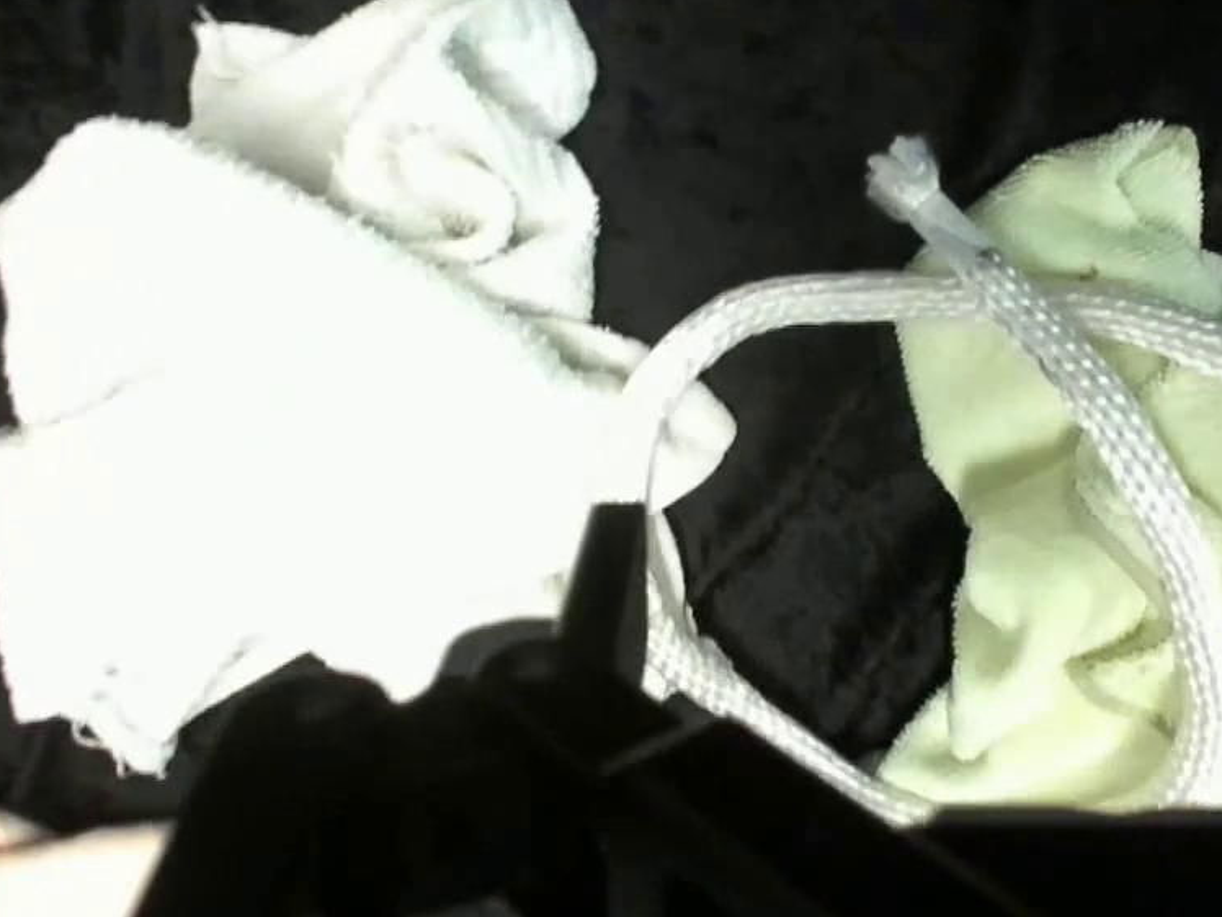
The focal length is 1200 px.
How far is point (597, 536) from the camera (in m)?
0.144
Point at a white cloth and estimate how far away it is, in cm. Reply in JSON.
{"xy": [316, 368], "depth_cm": 28.6}
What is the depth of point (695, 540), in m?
0.352
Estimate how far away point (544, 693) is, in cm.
11.0
